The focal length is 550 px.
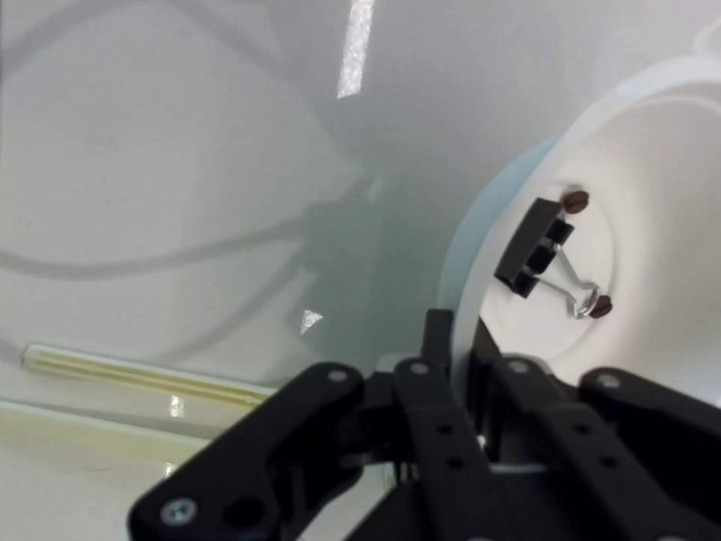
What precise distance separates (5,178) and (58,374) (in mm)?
76

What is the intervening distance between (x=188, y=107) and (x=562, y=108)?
0.178m

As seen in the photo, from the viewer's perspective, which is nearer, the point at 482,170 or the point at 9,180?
the point at 9,180

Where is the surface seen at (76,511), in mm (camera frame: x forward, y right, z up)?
(229, -119, -101)

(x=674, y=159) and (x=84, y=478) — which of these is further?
(x=84, y=478)

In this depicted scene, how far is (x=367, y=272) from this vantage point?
0.841 feet

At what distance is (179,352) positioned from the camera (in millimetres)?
231

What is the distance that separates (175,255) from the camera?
0.220m

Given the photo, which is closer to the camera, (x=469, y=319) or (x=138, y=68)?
(x=469, y=319)

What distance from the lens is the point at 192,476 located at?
0.300ft

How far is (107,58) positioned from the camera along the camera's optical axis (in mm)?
195

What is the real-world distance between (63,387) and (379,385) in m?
0.153

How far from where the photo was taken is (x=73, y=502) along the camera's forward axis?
0.747 ft

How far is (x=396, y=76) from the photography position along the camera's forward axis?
238 mm

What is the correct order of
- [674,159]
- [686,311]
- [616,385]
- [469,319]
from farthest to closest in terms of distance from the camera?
[686,311]
[674,159]
[469,319]
[616,385]

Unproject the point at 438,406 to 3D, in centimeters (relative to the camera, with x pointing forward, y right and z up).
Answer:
(10.6, 1.5, -2.6)

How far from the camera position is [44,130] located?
7.58 inches

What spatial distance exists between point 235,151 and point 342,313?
8.8 centimetres

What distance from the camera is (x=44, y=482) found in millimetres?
221

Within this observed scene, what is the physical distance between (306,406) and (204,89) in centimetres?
14.6

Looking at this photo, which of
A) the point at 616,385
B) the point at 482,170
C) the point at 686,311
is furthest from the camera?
the point at 482,170

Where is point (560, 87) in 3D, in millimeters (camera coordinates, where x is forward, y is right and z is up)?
(271, 98, 89)

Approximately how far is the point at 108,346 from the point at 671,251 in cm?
22.4
